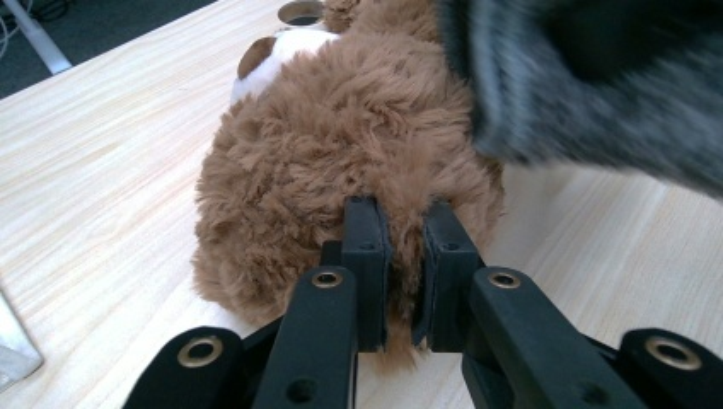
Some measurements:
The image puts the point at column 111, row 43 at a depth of 145 cm.
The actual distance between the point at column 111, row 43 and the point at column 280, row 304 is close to 178 cm.
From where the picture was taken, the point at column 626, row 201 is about 23 cm away.
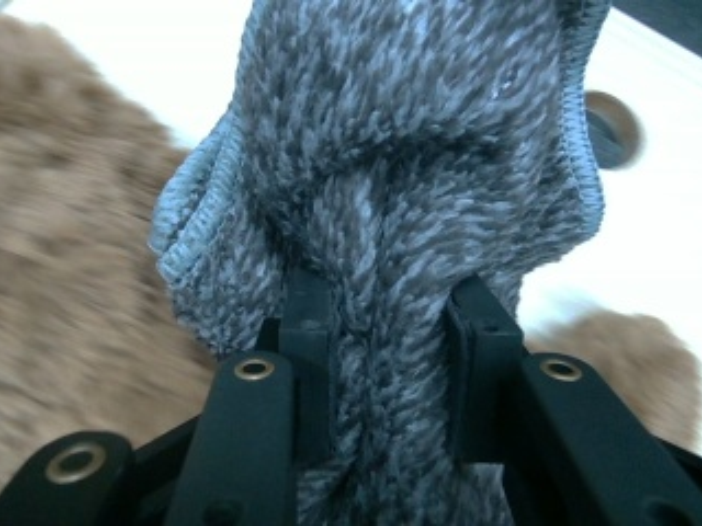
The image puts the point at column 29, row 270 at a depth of 20 cm.
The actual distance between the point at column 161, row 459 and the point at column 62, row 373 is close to 16 cm.
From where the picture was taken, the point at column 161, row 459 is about 7 cm away.
